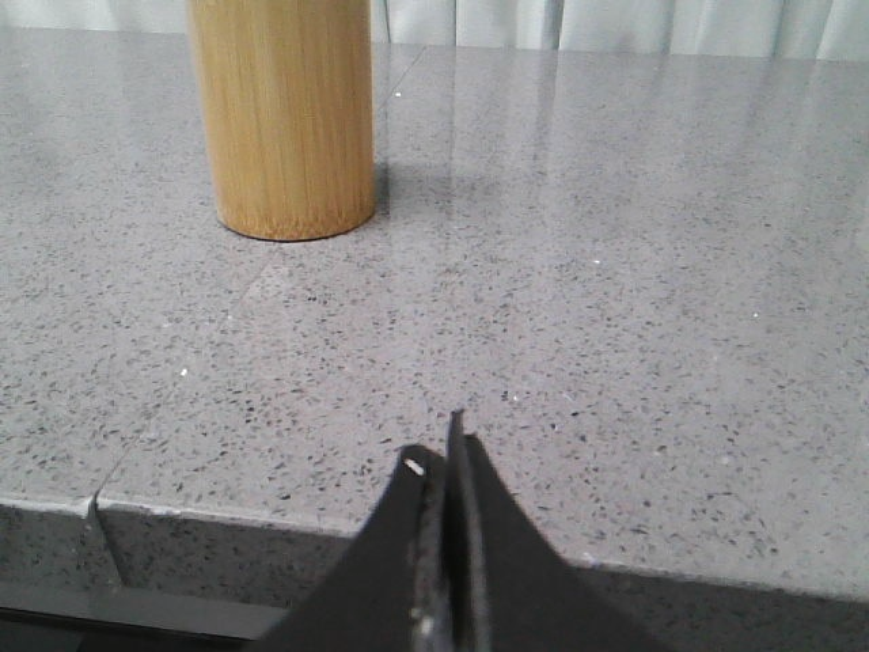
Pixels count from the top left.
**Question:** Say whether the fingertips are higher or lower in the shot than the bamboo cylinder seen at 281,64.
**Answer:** Lower.

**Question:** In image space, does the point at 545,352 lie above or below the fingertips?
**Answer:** Above.

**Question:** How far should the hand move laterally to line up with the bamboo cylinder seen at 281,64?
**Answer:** Left 6.6 centimeters.

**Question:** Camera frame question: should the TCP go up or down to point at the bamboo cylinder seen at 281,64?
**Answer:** Up.

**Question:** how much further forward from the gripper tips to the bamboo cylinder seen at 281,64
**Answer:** ~19.8 centimeters.

